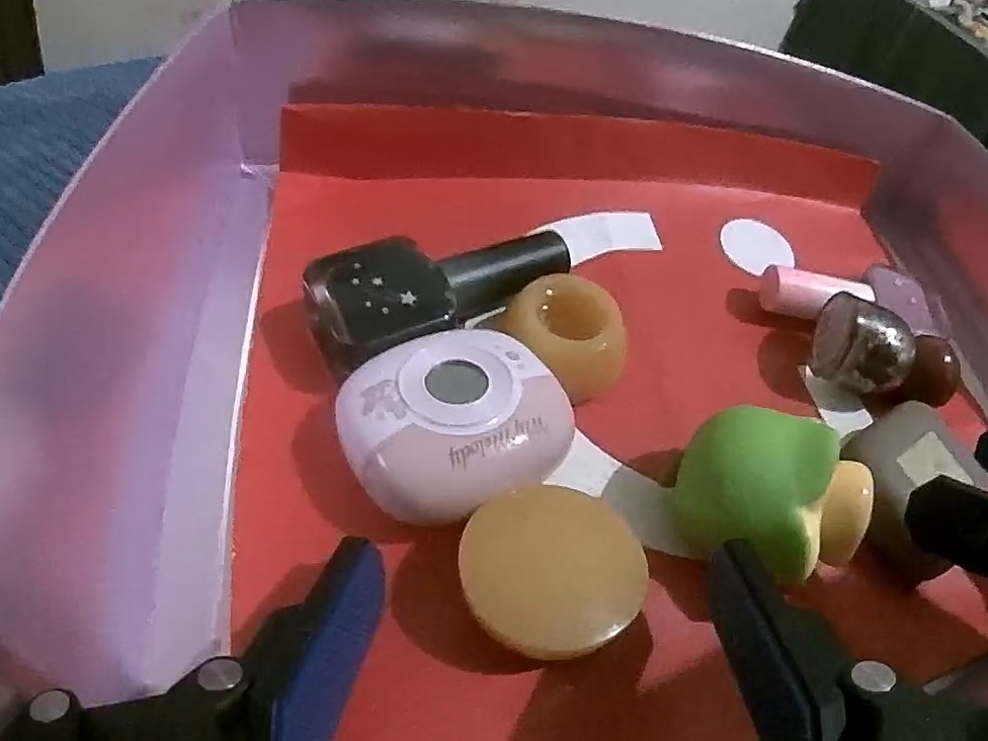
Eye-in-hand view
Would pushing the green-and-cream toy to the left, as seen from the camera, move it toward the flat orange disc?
yes
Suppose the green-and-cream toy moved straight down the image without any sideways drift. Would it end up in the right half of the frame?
yes
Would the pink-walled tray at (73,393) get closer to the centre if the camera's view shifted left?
yes
